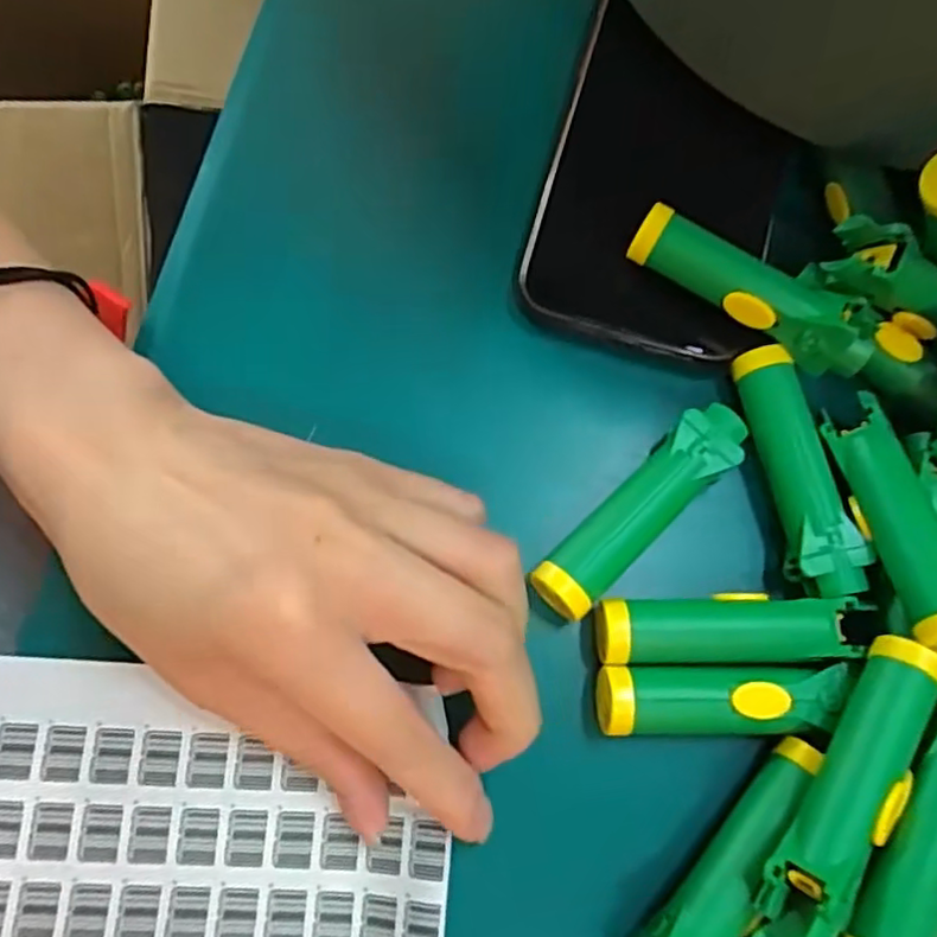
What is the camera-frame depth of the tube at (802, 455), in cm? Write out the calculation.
Edges: (743, 353), (844, 597)
Actual size across the line of sight ≈ 8.3 cm
Apparent size = sqrt((844 - 743)^2 + (597 - 353)^2) = 264 px
Focal length ≈ 770 px
Distance = focal length * actual size / apparent size = 770 * 8.3 / 264 = 24.2 cm
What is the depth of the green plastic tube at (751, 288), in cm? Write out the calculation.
Edges: (641, 222), (869, 360)
Actual size across the line of sight ≈ 8.5 cm
Apparent size = sqrt((869 - 641)^2 + (360 - 222)^2) = 267 px
Distance = focal length * actual size / apparent size = 770 * 8.5 / 267 = 24.5 cm
